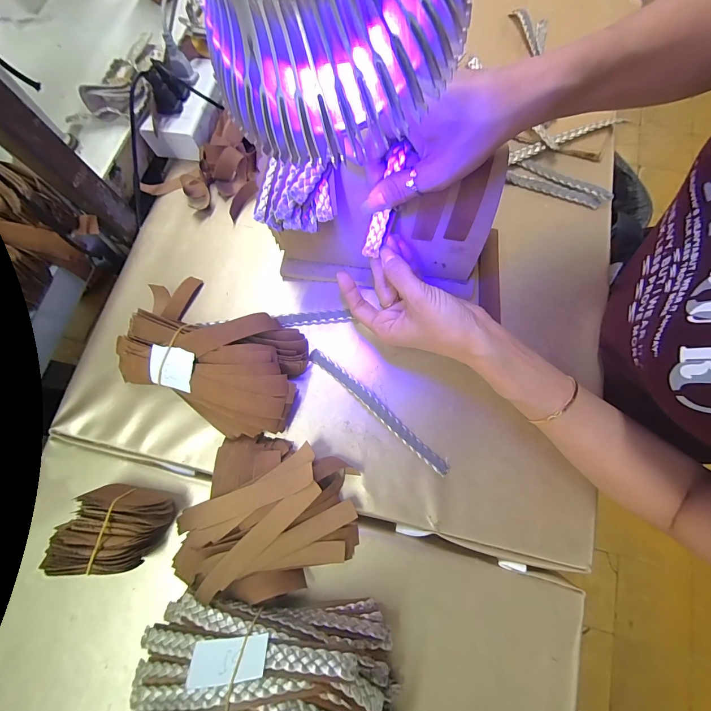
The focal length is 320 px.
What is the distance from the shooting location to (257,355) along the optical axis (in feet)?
0.949

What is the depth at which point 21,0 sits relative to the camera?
41.4 centimetres

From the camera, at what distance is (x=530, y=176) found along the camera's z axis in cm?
37.9

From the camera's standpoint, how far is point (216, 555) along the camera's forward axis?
254 mm

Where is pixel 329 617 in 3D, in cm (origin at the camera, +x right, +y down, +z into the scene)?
(-2.1, 21.3, 26.3)

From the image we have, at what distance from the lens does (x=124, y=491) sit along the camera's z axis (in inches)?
11.35

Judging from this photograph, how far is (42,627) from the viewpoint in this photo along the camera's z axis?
28.2 centimetres

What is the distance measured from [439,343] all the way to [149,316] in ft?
0.879

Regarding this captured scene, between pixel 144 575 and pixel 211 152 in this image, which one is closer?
pixel 144 575

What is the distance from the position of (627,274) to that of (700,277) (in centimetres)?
12.2

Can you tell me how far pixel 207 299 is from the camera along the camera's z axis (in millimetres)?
352

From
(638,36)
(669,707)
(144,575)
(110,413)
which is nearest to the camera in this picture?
(638,36)

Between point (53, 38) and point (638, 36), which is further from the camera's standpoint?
point (53, 38)

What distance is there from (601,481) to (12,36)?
2.705 ft

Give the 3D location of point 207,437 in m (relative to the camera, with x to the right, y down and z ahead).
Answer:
(-0.144, 0.080, 0.314)

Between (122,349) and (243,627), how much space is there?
25.8cm

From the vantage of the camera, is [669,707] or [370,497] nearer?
[370,497]

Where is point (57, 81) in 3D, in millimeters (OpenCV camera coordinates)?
(-362, -332, 392)

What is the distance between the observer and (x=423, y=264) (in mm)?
328

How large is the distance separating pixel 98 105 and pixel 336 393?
0.426 metres

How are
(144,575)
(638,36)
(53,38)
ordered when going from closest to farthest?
(638,36) → (144,575) → (53,38)

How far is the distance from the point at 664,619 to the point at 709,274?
1.124 meters

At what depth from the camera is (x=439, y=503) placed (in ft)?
0.987
